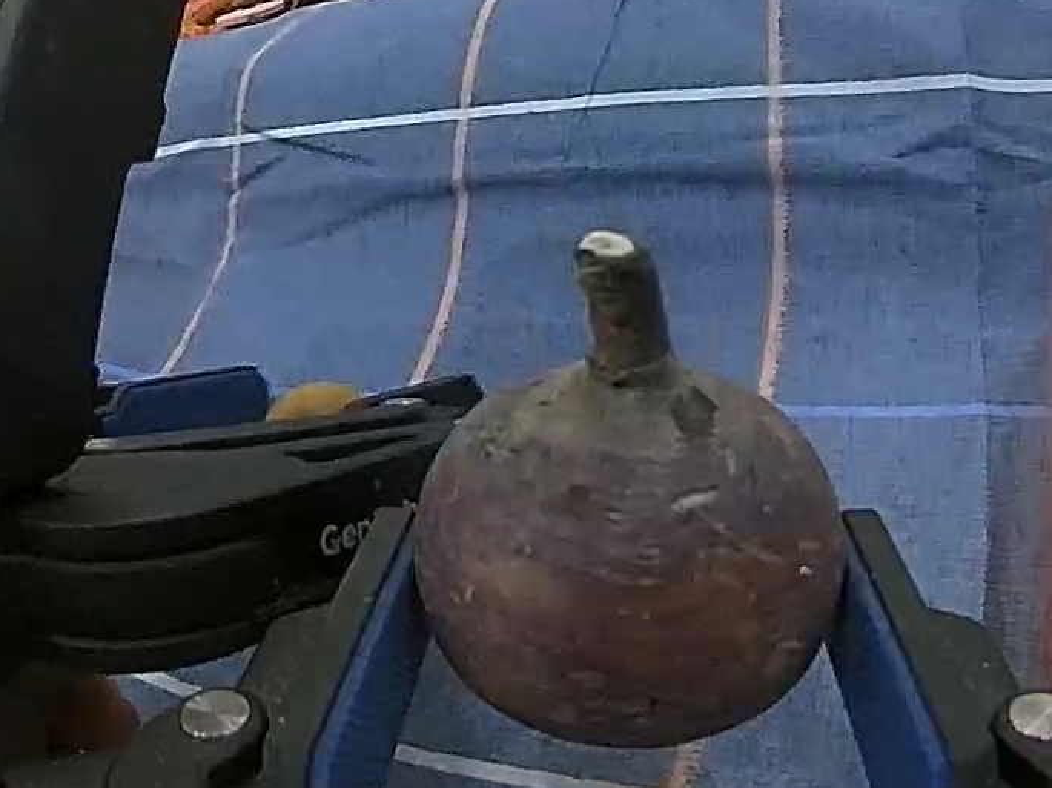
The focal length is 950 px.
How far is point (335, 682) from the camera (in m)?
0.08
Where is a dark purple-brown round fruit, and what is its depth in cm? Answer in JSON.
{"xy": [622, 530], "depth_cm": 9.1}
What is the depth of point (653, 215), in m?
0.25
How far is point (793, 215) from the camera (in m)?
0.24
